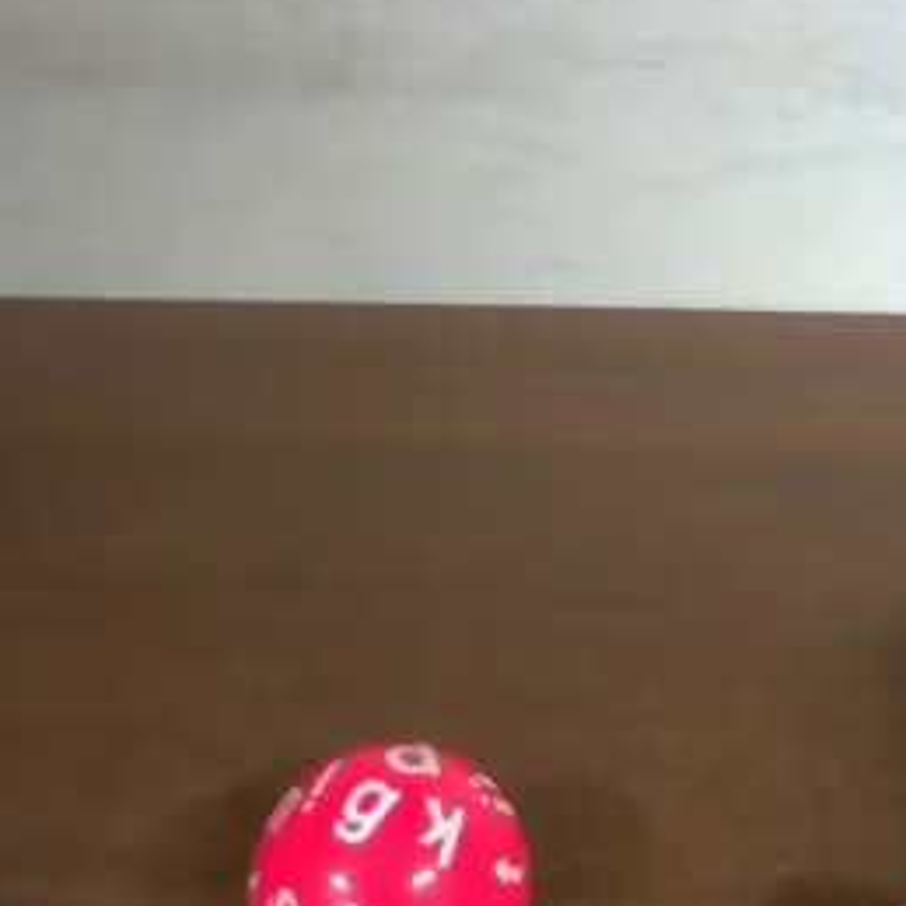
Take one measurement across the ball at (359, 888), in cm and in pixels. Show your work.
True size ≈ 6.1 cm
Edges: (250, 888), (529, 888)
Size in pixels = 529 − 250 = 279 px
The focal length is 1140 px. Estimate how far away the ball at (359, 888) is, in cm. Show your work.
Distance = focal length × true size ÷ size in pixels = 1140 × 6.1 ÷ 279 = 24.9 cm
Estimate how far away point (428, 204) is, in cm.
60.5
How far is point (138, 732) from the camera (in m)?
0.35
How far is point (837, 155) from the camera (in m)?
0.58
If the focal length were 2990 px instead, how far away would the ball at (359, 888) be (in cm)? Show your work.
Distance = focal length × true size ÷ size in pixels = 2990 × 6.1 ÷ 279 = 65.4 cm
